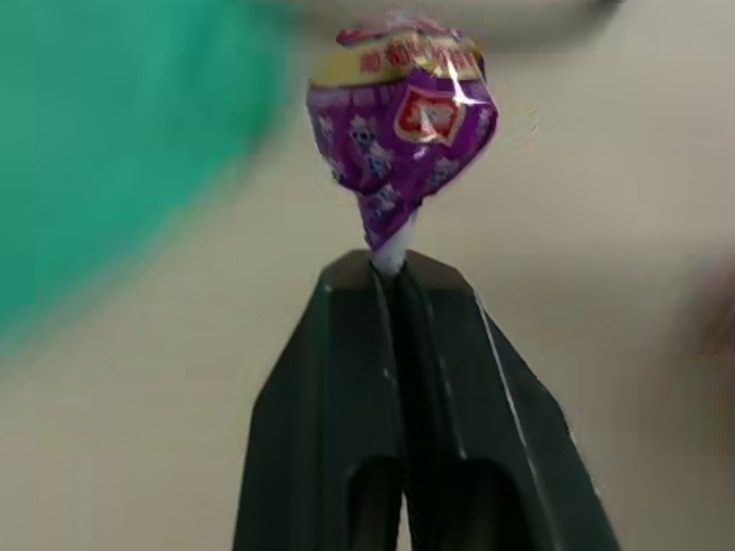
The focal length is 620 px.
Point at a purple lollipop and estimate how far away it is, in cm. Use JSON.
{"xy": [402, 127], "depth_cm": 8.4}
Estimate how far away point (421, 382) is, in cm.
6.8
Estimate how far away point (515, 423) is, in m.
0.06
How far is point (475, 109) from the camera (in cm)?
8.6
